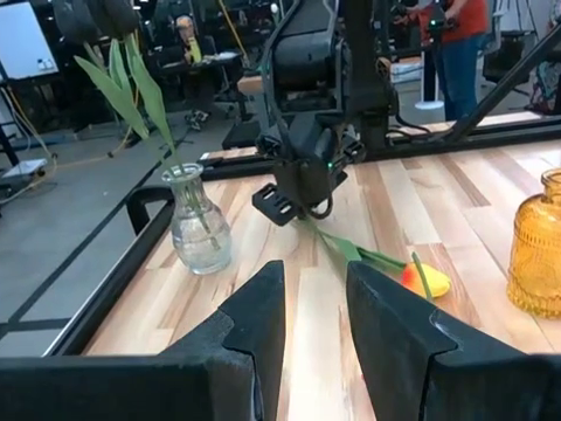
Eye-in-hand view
Input: What's the depth to the spot at (118, 212) (meters)? Round it.
Output: 2.9 m.
Input: Need depth of the spot at (105, 294) from the camera. Use meters. Round it.
Output: 0.5 m.
Input: Compare the depth of the spot at (406, 102) and the spot at (112, 271); which is closer to the camera?
Output: The spot at (112, 271).
